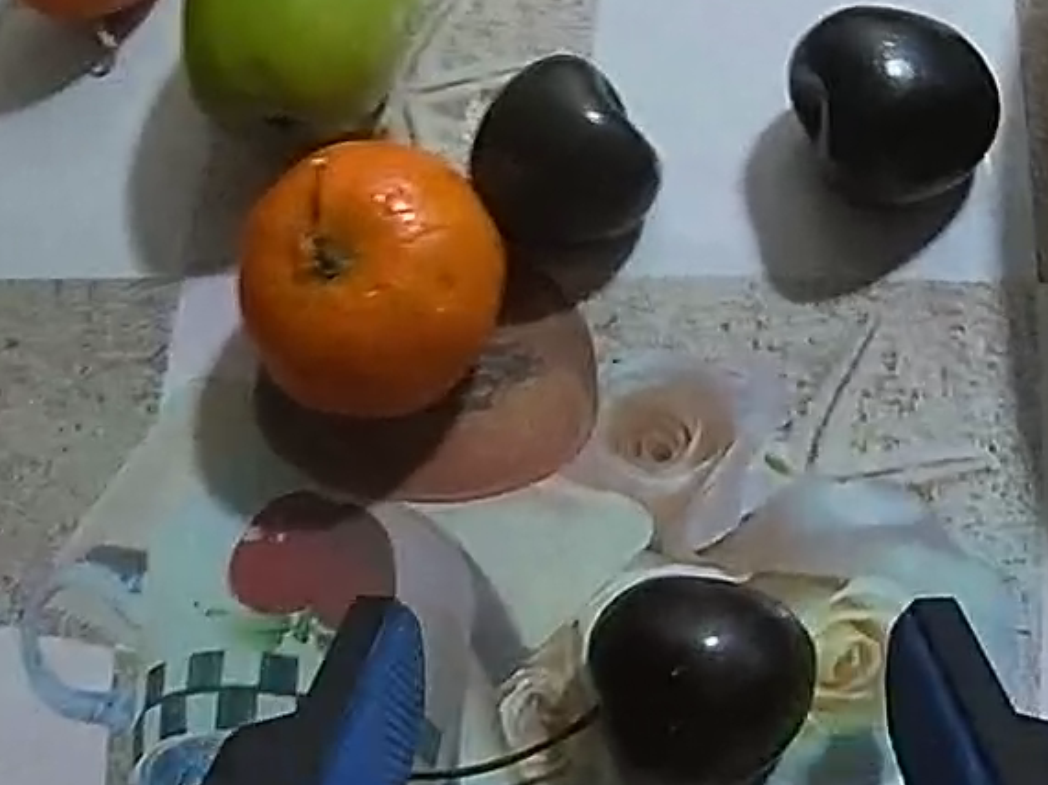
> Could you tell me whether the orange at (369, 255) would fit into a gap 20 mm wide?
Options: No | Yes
No
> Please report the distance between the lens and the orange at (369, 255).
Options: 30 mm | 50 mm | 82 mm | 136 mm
136 mm
